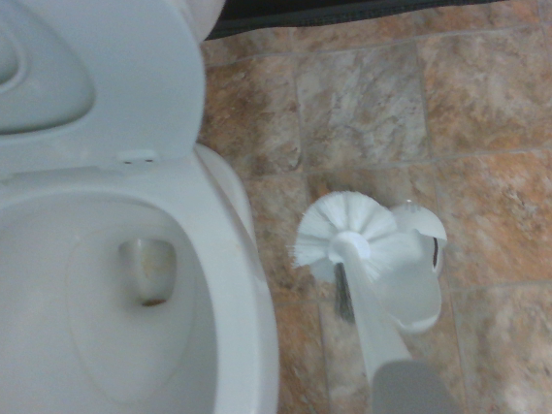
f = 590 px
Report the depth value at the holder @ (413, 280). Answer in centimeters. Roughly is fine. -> 76 cm.
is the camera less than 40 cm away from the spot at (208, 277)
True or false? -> false
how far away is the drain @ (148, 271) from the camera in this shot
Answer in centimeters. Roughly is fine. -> 78 cm, roughly.
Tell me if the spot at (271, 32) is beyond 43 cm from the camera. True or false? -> true
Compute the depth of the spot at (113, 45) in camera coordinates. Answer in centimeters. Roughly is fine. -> Roughly 36 cm from the viewpoint.
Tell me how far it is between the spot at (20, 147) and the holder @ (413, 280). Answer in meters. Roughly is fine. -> That's roughly 0.50 m.
